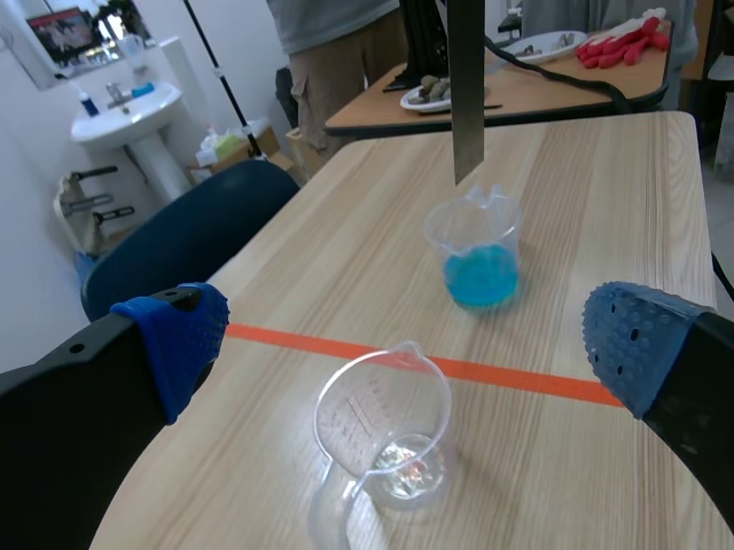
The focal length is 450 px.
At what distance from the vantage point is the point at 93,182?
91.30 inches

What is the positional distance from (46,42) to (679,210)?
2.665 meters

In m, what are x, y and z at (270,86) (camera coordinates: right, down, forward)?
(-0.602, -1.189, 2.702)

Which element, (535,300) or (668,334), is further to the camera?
(535,300)

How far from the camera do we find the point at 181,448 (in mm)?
431

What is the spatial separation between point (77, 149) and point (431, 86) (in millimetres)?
2094

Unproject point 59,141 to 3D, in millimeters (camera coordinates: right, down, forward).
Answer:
(-1529, -700, 2194)

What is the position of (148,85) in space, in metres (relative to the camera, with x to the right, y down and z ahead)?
(-1.143, -1.025, 2.305)

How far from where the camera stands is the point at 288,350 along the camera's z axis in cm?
49.7

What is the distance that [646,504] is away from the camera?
0.935 feet

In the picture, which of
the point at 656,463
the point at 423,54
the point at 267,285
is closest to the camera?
the point at 656,463

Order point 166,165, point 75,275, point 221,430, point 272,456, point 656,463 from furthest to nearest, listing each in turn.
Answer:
point 166,165
point 75,275
point 221,430
point 272,456
point 656,463

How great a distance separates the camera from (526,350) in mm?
406

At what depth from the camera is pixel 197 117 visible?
2.337 metres

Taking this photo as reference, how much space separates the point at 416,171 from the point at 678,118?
15.16 inches

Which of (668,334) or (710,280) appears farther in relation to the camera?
(710,280)

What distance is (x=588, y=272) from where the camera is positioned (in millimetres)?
457

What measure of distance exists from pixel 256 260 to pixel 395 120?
459 millimetres

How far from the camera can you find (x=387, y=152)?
2.733 feet

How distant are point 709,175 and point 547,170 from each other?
1.520m

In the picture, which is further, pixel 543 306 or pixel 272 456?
pixel 543 306

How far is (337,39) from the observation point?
125.2 cm

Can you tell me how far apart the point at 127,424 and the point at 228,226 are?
73.6 cm
